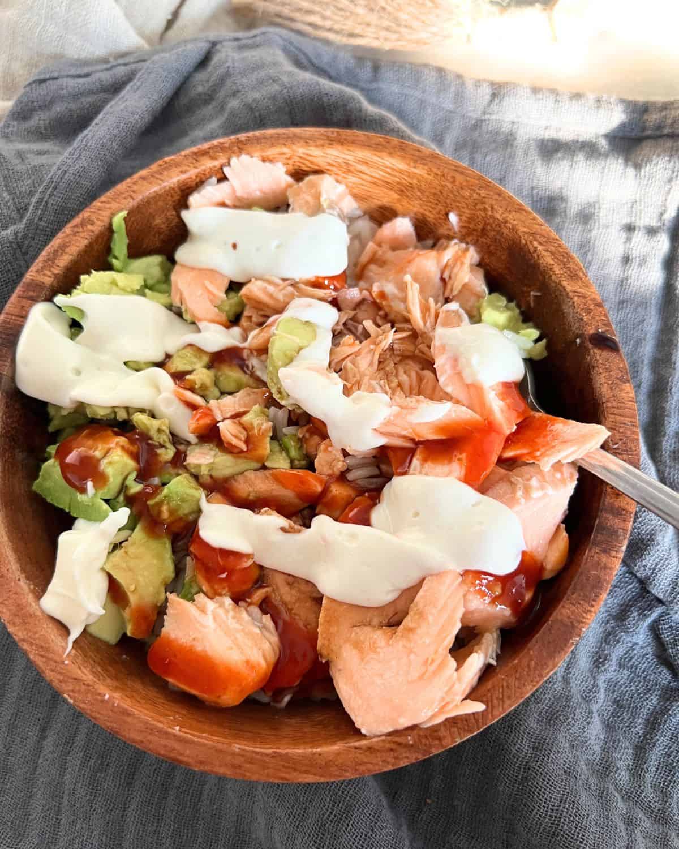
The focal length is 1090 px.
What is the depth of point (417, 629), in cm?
28.8
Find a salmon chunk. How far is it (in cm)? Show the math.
Location: (402, 656)
Endpoints: (330, 672), (495, 636)
Span in pixels = √((495 - 330)² + (672 - 636)²) = 169 px
Real span ≈ 4.5 cm
Depth = focal length × real span / span in pixels = 1090 × 4.5 / 169 = 29.0 cm
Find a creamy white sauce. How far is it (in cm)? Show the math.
Location: (382, 546)
Endpoints: (206, 541), (522, 536)
Span in pixels = √((522 - 206)² + (541 - 536)²) = 316 px
Real span ≈ 8.6 cm
Depth = focal length × real span / span in pixels = 1090 × 8.6 / 316 = 29.7 cm
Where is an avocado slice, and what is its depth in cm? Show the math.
Location: (142, 577)
Endpoints: (138, 638), (144, 523)
Span in pixels = √((144 - 138)² + (638 - 523)²) = 115 px
Real span ≈ 3.3 cm
Depth = focal length × real span / span in pixels = 1090 × 3.3 / 115 = 31.3 cm
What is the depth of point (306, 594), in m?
0.311
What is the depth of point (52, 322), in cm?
33.1
